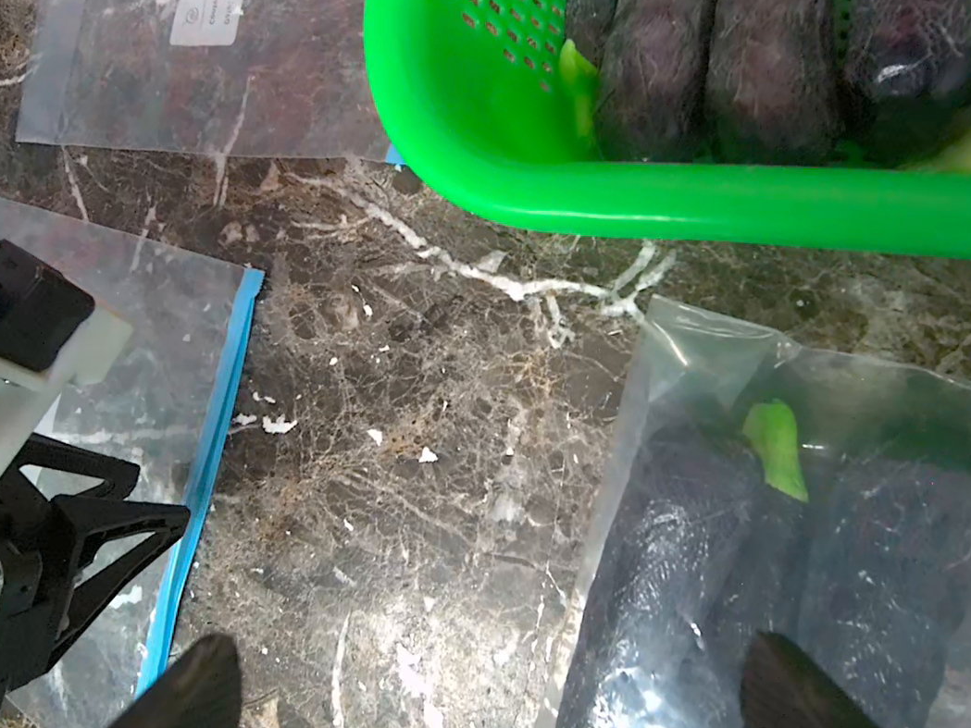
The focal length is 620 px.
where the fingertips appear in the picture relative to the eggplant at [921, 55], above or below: below
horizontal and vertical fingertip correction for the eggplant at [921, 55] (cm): right by 12.0, up by 7.0
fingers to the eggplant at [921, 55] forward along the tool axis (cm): 12.2
